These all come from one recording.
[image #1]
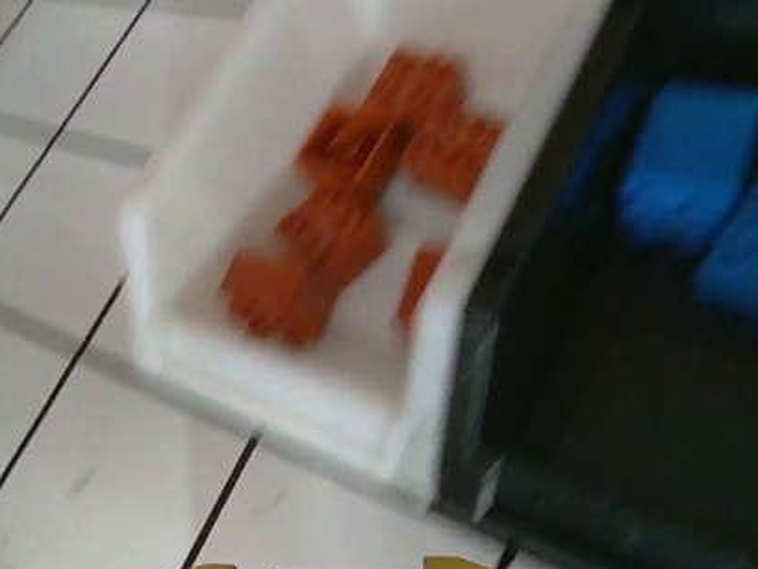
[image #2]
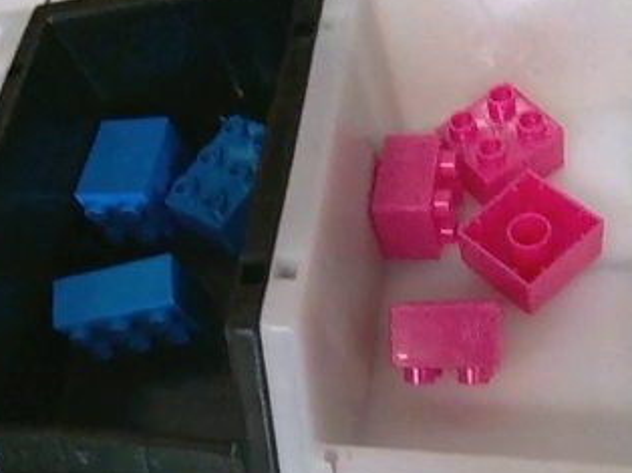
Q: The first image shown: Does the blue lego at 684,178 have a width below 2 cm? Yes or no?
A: No
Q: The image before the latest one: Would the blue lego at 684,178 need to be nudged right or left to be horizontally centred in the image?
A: Left
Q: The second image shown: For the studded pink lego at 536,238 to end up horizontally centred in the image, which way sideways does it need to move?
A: Left
